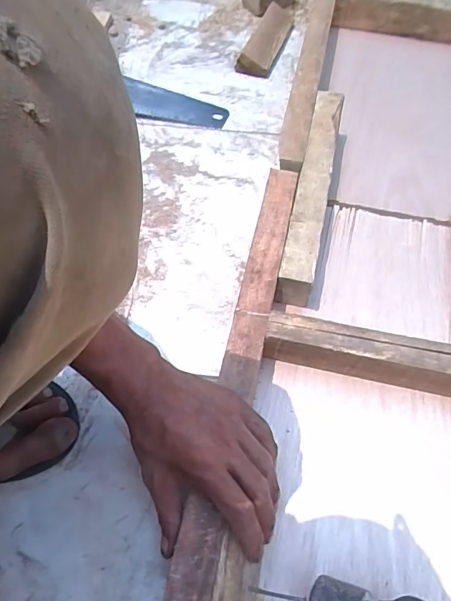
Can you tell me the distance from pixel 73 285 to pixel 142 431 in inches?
9.84

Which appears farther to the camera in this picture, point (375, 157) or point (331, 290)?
point (375, 157)

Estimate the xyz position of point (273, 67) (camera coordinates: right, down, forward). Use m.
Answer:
(0.084, -0.413, 0.749)

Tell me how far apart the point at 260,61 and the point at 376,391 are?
1.952 ft

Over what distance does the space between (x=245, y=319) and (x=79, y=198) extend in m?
0.33

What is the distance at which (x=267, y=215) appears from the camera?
1.582 ft

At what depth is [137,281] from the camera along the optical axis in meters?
0.52

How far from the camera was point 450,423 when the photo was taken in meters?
0.42

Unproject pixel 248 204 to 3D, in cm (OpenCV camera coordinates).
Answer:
(3.2, -13.3, 58.9)

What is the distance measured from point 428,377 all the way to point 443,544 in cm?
14.3

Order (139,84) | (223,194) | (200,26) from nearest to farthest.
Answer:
(223,194) → (139,84) → (200,26)

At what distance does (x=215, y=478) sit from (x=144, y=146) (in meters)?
0.52

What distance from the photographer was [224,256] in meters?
0.54

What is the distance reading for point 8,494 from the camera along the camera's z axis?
1.317 ft

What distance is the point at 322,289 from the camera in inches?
19.61

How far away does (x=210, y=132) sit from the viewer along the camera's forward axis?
26.37 inches

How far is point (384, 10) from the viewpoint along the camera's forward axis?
2.470 ft

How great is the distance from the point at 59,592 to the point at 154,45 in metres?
0.86

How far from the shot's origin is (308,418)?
0.43 meters

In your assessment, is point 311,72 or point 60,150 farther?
point 311,72

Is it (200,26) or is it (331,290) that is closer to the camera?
(331,290)

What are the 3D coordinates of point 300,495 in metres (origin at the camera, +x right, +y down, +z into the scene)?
(0.068, 0.179, 0.387)

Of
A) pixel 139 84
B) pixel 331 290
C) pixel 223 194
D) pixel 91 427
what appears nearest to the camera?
pixel 91 427
